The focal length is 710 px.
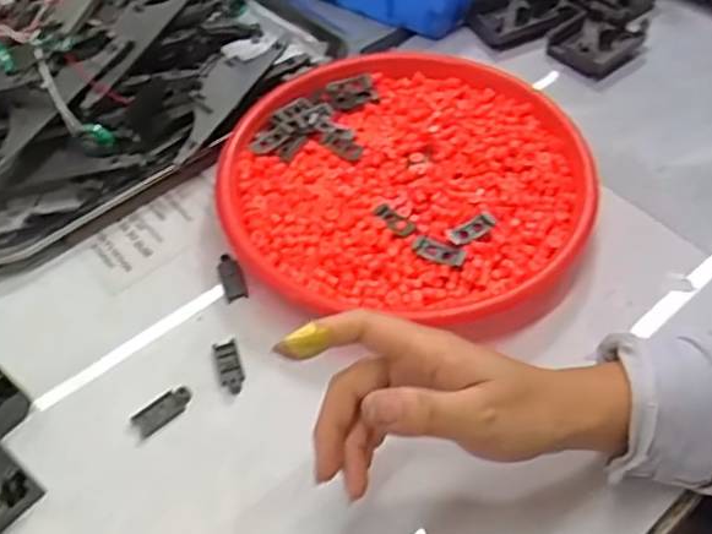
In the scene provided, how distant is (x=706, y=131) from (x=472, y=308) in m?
0.278

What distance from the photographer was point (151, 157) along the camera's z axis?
52.7 cm

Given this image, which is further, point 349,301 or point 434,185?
point 434,185

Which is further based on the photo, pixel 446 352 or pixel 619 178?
pixel 619 178

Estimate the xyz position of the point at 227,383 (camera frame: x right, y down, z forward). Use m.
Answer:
(-0.077, 0.070, 0.423)

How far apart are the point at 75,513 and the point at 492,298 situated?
264mm

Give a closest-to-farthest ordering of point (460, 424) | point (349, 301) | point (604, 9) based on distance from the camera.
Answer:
1. point (460, 424)
2. point (349, 301)
3. point (604, 9)

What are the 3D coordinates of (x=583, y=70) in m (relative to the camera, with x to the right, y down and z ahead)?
(0.194, -0.167, 0.600)

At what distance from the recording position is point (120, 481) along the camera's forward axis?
39.2 centimetres

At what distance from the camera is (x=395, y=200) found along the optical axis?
0.498 metres

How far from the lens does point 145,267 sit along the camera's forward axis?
482 millimetres

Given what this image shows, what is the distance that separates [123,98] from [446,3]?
0.285m

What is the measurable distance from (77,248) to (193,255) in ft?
0.273

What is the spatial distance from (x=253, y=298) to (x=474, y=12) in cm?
34.6

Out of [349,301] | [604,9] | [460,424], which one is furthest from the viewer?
[604,9]

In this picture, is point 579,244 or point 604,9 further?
point 604,9

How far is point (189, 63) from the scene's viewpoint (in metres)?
0.561

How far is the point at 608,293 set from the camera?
0.461 meters

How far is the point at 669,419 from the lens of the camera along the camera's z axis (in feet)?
1.109

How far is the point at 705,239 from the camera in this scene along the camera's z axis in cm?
48.9

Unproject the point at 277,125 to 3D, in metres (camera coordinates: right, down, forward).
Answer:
(-0.058, -0.105, 0.527)

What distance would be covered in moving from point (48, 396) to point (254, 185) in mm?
190

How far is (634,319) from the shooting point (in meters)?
0.458
